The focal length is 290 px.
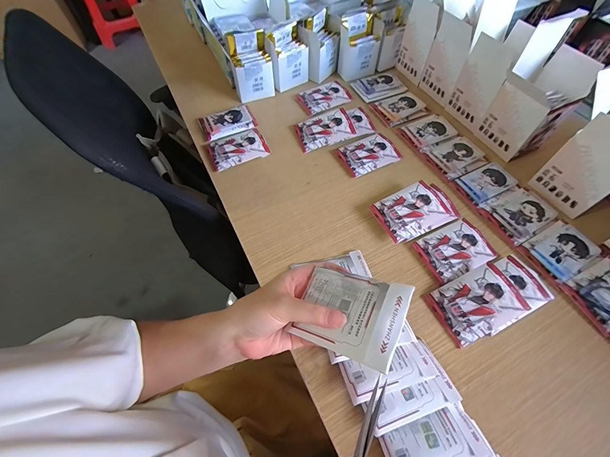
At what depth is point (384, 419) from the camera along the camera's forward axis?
0.311 meters

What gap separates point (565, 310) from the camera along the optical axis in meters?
0.390

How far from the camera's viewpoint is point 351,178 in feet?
1.683

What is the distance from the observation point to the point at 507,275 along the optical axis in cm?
40.3

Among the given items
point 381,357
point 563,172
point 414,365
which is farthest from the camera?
point 563,172

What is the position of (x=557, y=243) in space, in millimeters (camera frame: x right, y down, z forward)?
(365, 21, 423)

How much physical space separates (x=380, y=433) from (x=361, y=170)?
38.0 cm

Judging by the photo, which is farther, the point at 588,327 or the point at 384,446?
the point at 588,327

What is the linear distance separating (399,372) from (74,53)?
846mm

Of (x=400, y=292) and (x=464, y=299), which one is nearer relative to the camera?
(x=400, y=292)

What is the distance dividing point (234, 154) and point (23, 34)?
0.395 meters

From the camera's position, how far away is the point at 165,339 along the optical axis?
307 mm

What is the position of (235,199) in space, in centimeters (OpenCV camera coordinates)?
(-11.6, -4.9, 48.9)

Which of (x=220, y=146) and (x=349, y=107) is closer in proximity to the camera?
(x=220, y=146)

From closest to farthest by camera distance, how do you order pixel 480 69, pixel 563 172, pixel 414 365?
pixel 414 365 → pixel 563 172 → pixel 480 69

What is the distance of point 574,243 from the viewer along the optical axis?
422 millimetres

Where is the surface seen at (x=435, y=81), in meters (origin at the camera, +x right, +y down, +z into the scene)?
(0.273, -0.307, 0.610)

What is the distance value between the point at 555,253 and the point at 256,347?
433 mm

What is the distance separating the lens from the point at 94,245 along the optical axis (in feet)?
4.925

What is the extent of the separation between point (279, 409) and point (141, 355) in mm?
267

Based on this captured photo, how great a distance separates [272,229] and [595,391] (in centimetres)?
44.7

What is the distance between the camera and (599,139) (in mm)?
393

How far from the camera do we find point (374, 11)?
0.611m
